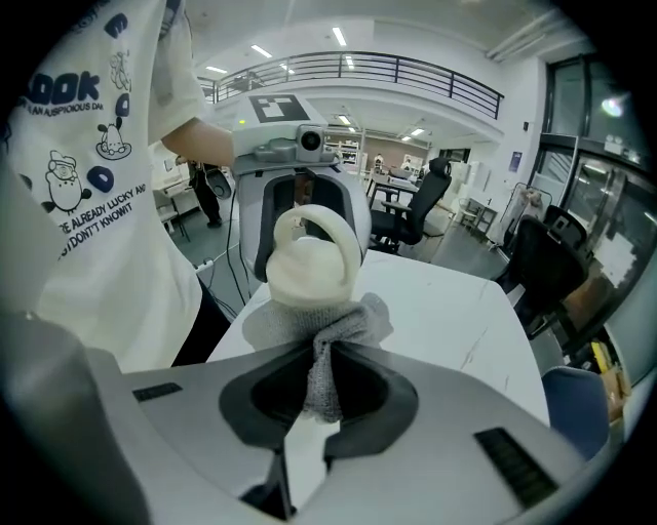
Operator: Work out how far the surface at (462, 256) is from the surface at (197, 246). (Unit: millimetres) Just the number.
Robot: 3845
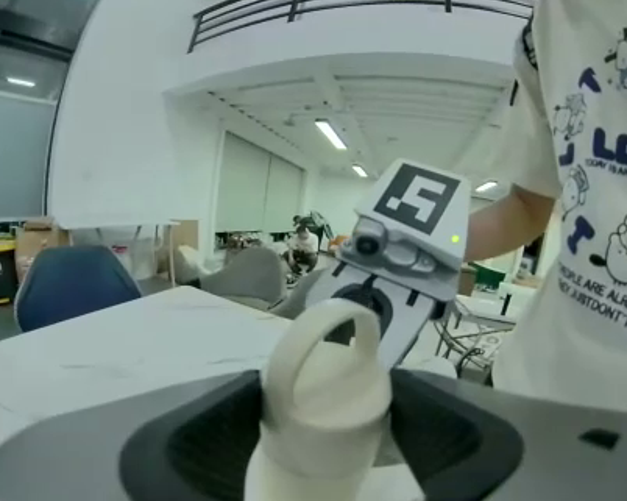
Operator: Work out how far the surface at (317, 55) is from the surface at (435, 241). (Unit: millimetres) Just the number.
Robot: 2268
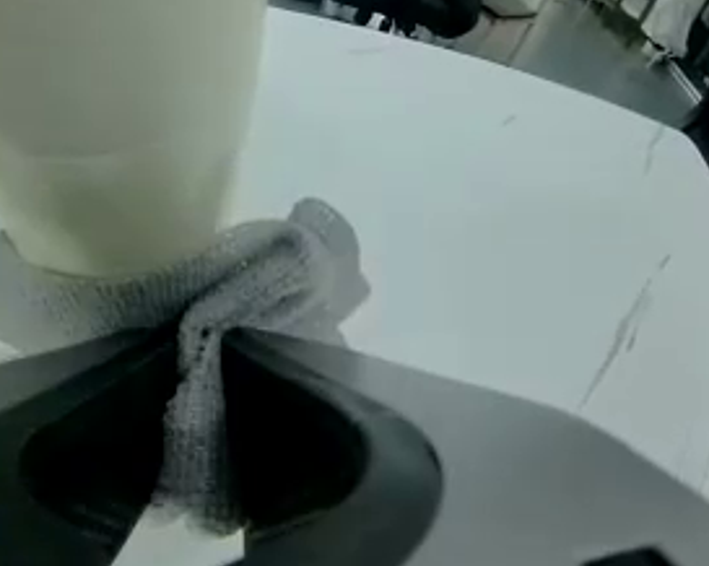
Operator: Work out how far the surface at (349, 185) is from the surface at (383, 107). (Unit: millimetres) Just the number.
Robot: 93
